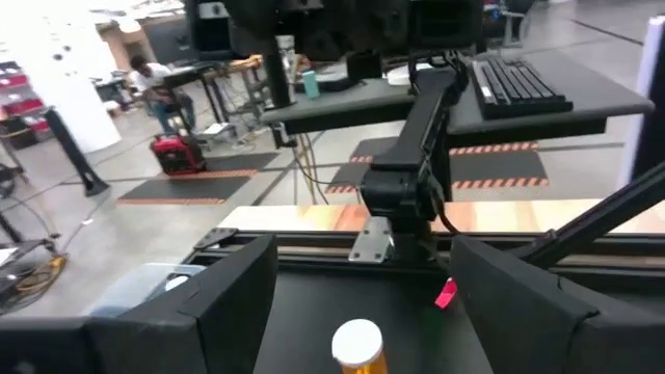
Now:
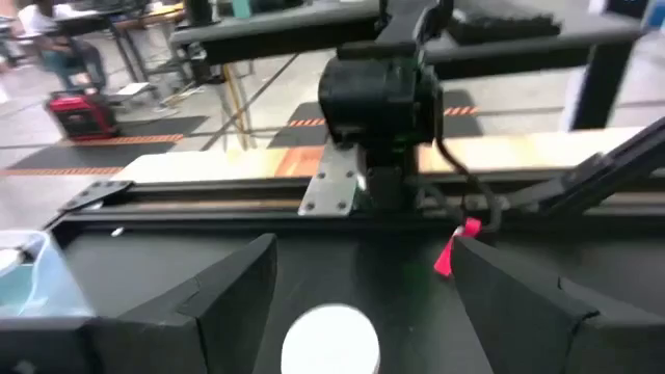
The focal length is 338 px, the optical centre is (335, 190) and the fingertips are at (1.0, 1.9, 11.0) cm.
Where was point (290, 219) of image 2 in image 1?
[343, 263]
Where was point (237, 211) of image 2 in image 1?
[307, 255]
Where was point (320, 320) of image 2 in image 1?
[347, 328]
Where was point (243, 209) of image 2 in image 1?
[312, 254]
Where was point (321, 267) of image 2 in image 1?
[360, 298]
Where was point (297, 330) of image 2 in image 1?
[335, 338]
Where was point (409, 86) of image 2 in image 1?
[413, 194]
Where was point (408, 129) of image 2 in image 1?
[417, 215]
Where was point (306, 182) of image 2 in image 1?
[354, 236]
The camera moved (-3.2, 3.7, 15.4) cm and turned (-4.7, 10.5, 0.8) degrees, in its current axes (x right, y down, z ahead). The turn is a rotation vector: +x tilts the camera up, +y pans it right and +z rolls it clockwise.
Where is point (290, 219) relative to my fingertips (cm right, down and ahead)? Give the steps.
Match in image 1: (343, 263)
Lens distortion: small, but the shift is too small to rely on once the turn is undone
Depth by eye ≈ 32.0 cm
Right of the camera = (x − centre x) × depth ÷ focal length = (290 − 335) × 32.0 ÷ 338 = -4.3 cm
Down from the camera = (y − centre y) × depth ÷ focal length = (219 − 190) × 32.0 ÷ 338 = 2.7 cm
Offset = (right, down, depth) − fingertips = (-4.3, 2.7, 32.0) − (1.0, 1.9, 11.0) = (-5.3, 0.8, 21.0) cm
Between the fingers? no
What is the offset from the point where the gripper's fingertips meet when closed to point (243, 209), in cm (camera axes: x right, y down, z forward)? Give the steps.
Match in image 1: (312, 254)
Lens distortion: small
With the camera's turn undone = (312, 254) rotated by (4.7, -10.5, -0.8) degrees = (250, 228)
Disparity in y = 228 − 209 = 19 px
Pixels from centre = 228 − 190 = 38 px
Depth = (focal length × move down − pixels from centre × move ahead) ÷ disparity = (338 × 3.7 − 38 × 15.4) ÷ 19 = (1250.6 − 585.2) ÷ 19 = 665.4 ÷ 19 = 35.0 cm
Right of the camera = (x − centre x) × depth ÷ focal length = (243 − 335) × 35.0 ÷ 338 = -9.5 cm
Down from the camera = (y − centre y) × depth ÷ focal length = (209 − 190) × 35.0 ÷ 338 = 2.0 cm
Offset = (right, down, depth) − fingertips = (-9.5, 2.0, 35.0) − (1.0, 1.9, 11.0) = (-10.5, 0.1, 24.0) cm
Between the fingers? no
